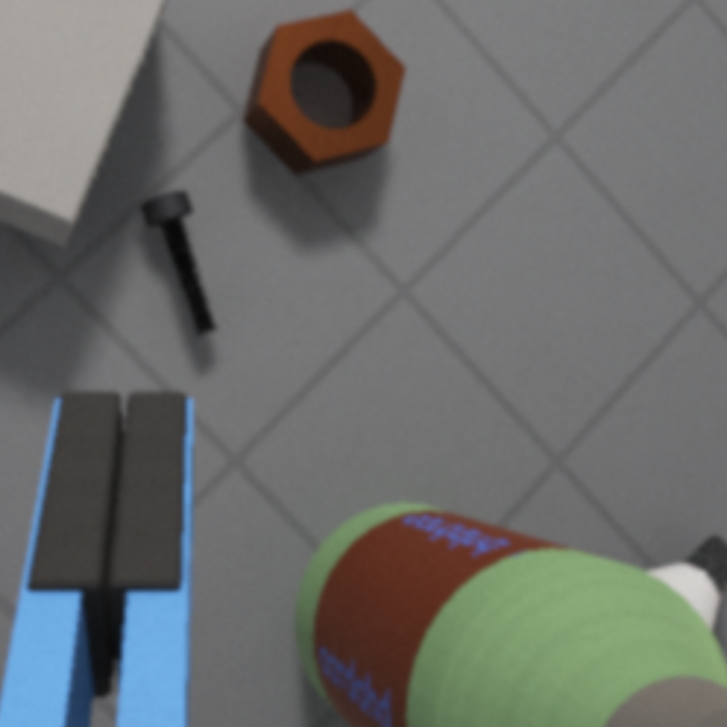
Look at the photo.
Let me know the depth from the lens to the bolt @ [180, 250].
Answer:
Estimated at 8.7 inches.
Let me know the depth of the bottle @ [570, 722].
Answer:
Estimated at 5.8 inches.
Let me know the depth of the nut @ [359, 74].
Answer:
Estimated at 9.2 inches.
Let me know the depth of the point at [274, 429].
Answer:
Estimated at 9.2 inches.
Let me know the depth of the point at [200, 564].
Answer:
Estimated at 9.0 inches.
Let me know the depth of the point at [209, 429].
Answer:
Estimated at 9.0 inches.
